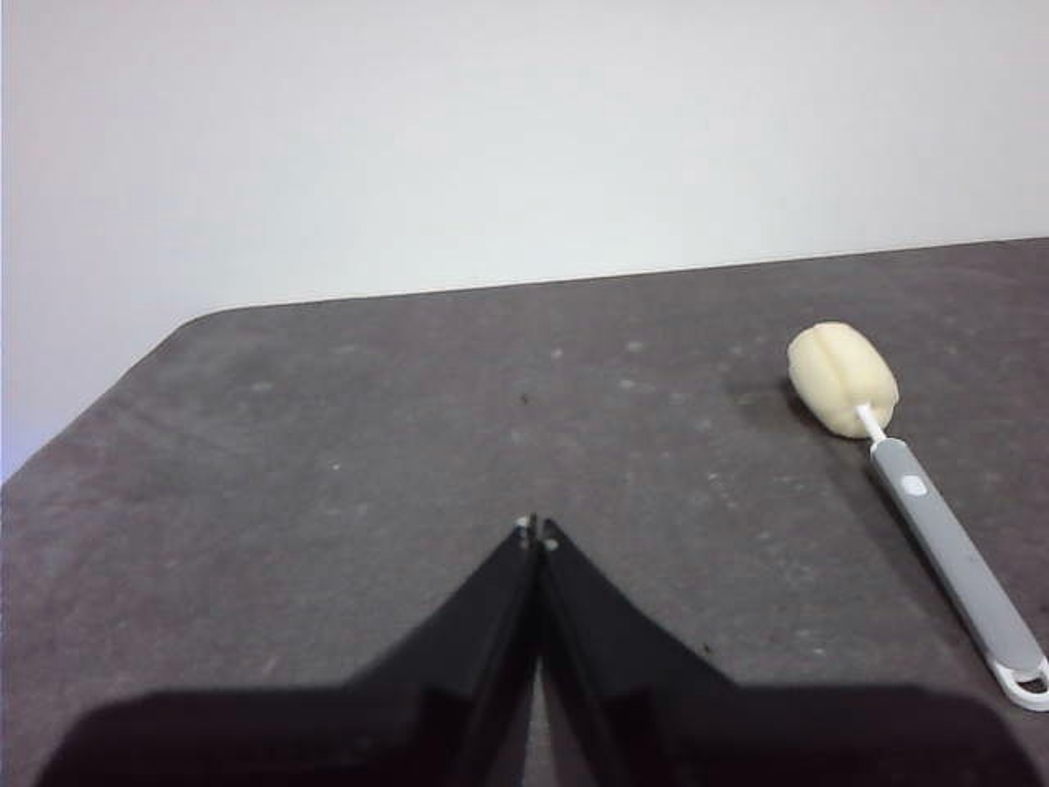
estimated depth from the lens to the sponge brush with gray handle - 17.2 inches
